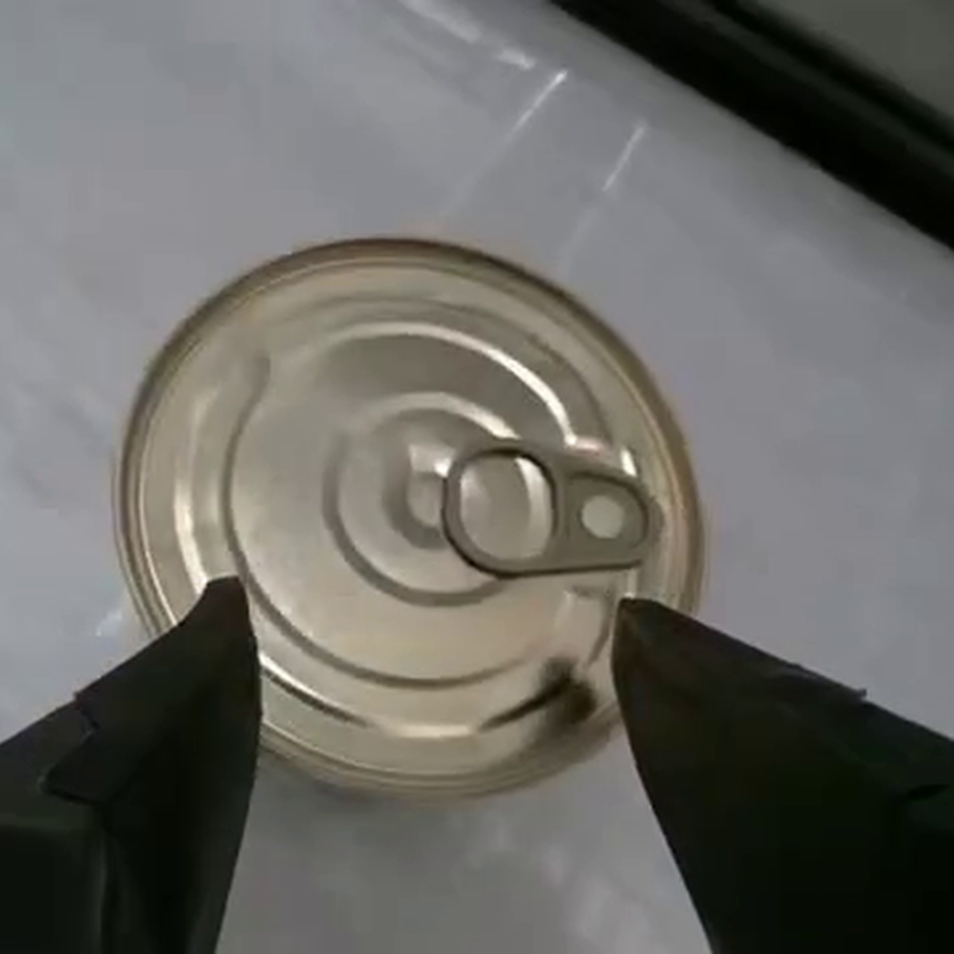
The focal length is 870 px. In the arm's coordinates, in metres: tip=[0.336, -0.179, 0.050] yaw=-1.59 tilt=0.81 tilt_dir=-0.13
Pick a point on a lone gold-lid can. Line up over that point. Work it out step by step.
Lone gold-lid can: pixel (409, 504)
Going straight down, the gripper lands at: (427, 656)
Offset right in the picture ≈ -0.002 m
Offset up in the picture ≈ 0.023 m
Picture right, in the arm's axes = (cos(yaw), sin(yaw)) = (cos(-1.59), sin(-1.59)) = (-0.019, -1.000)
Picture up, in the arm's axes = (-sin(yaw), cos(yaw)) = (1.000, -0.019)
Move = offset right × picture right + offset up × picture up = -0.002 × (-0.019, -1.000) + 0.023 × (1.000, -0.019) = (0.023, 0.002) m
Goal = tip + move = (0.336, -0.179) + (0.023, 0.002) = (0.359, -0.177) m
Length of the move = √(0.023² + 0.002²) = 0.023 m
Already lined up (within 0.02 m)? 0.023 ≥ 0.02, so no
